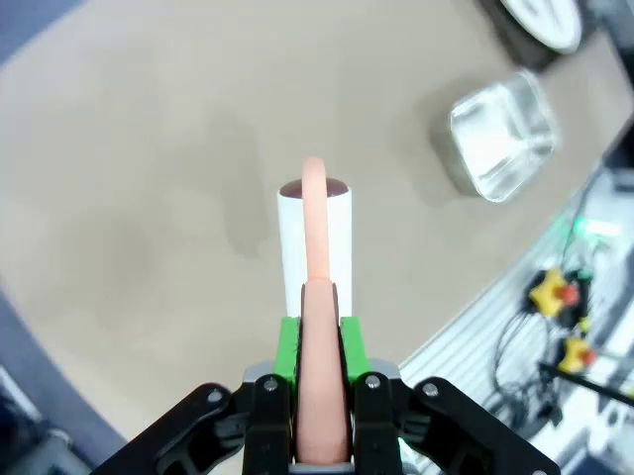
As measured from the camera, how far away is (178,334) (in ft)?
1.18

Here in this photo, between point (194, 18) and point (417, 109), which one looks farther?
point (417, 109)

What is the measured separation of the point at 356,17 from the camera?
0.38m

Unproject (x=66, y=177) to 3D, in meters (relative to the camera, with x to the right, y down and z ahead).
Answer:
(-0.264, -0.069, 0.312)

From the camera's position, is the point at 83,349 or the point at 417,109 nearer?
the point at 83,349

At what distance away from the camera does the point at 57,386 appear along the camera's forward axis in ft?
3.21

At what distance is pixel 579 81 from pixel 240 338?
0.73 meters

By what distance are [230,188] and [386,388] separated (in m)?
0.30

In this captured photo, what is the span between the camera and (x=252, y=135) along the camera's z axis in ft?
1.19

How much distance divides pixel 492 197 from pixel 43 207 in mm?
514

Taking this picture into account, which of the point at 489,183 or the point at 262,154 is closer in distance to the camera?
the point at 262,154

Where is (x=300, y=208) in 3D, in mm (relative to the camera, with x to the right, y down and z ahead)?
(-8, -17, 180)

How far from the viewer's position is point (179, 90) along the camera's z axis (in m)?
0.34

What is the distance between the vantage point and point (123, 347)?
13.54 inches

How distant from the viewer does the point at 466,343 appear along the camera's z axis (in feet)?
2.11

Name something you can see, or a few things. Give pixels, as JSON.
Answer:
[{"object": "roller", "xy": [337, 248]}]

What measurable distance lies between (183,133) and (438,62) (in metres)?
0.33

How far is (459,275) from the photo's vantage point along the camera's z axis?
44.9 centimetres
